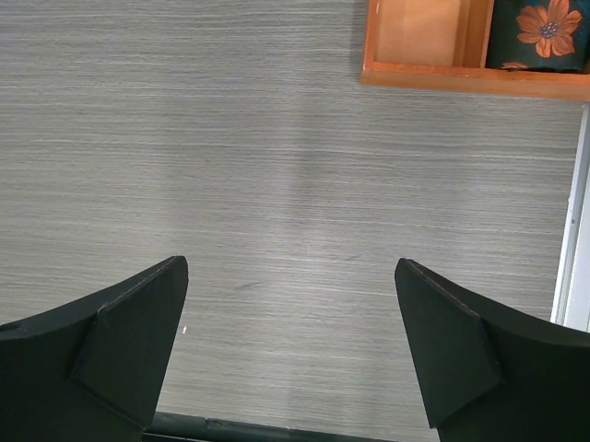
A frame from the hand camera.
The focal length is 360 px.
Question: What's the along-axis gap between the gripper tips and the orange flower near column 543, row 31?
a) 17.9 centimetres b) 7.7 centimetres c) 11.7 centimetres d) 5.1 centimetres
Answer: a

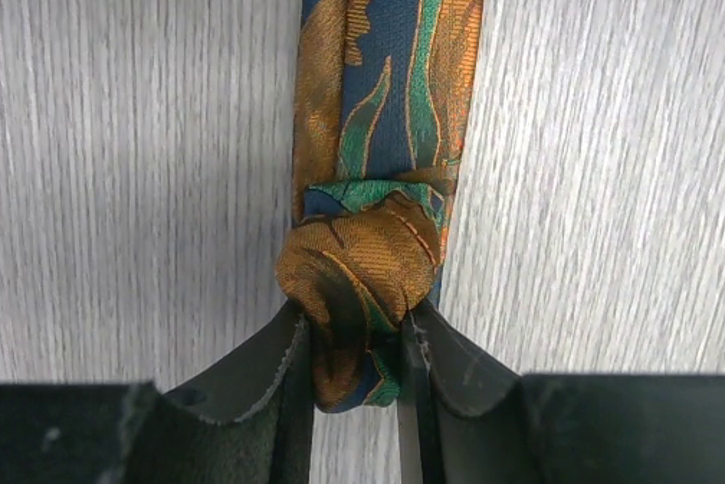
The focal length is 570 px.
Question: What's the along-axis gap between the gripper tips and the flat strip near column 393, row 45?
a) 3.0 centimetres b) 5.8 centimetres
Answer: a

